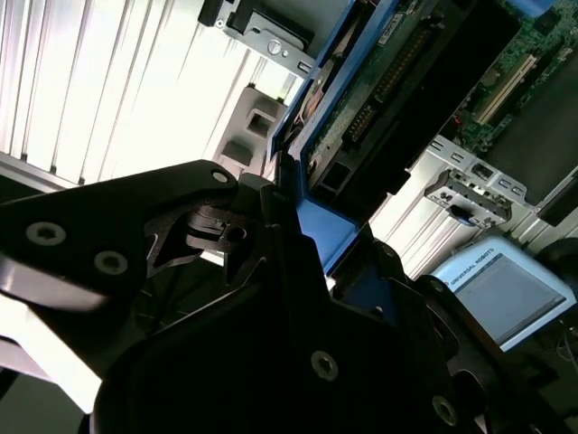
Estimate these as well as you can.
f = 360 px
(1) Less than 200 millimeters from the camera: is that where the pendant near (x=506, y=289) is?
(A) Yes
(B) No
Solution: (B) No
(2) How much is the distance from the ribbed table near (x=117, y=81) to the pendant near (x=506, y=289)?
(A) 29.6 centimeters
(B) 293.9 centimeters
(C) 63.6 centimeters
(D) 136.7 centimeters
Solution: (C) 63.6 centimeters
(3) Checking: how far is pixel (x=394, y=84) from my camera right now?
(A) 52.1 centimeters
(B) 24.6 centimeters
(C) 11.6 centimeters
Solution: (C) 11.6 centimeters
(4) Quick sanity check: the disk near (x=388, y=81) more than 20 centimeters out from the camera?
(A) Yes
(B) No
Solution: (B) No
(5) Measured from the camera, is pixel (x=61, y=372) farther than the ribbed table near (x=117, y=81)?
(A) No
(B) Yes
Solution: (A) No
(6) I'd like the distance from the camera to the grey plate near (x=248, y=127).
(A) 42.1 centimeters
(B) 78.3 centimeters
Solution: (A) 42.1 centimeters
